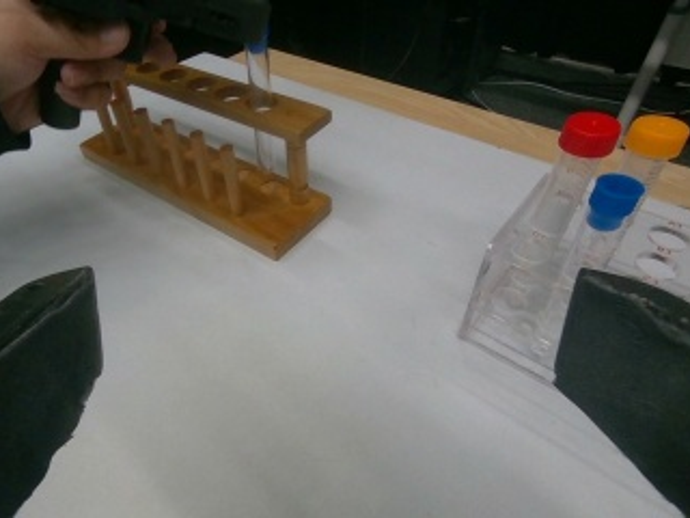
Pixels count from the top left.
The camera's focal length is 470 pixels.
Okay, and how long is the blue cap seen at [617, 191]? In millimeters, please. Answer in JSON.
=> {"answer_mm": 23}
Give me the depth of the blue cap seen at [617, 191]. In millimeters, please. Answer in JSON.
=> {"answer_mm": 180}
